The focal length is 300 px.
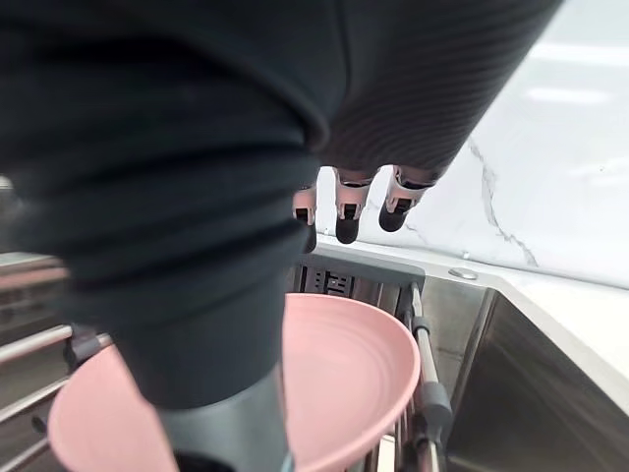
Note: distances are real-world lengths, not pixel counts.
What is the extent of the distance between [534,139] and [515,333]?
0.961 feet

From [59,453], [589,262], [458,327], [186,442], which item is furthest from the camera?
[589,262]

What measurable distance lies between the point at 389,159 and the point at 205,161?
6.2cm

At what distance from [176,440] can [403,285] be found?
298mm

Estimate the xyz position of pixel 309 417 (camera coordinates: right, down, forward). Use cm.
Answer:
(0.2, 11.1, 19.4)

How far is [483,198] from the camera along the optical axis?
0.433 m

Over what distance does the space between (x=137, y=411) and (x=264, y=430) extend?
0.451 ft

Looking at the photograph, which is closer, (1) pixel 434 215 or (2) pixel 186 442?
(2) pixel 186 442

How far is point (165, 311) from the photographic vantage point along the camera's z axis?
0.166 feet

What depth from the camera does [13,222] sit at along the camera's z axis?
48 mm

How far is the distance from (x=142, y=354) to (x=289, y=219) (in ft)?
0.123

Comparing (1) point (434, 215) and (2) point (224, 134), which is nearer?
(2) point (224, 134)

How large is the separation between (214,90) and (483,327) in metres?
0.347

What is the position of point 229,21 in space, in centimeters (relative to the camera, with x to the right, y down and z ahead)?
(-1.0, -3.1, 4.0)

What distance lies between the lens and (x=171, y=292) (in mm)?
50

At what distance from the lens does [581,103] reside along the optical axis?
383 millimetres

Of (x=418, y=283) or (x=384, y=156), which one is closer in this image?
(x=384, y=156)

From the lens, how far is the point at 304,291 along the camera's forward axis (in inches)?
14.28

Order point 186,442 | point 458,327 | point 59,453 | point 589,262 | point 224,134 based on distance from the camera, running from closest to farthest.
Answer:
point 224,134 < point 186,442 < point 59,453 < point 458,327 < point 589,262

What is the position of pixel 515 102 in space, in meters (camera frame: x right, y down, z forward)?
(0.284, -0.197, 0.401)

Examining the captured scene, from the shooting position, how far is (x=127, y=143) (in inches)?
1.67

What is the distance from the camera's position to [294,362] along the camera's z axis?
0.238 meters

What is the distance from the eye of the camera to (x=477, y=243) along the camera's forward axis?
0.446 m
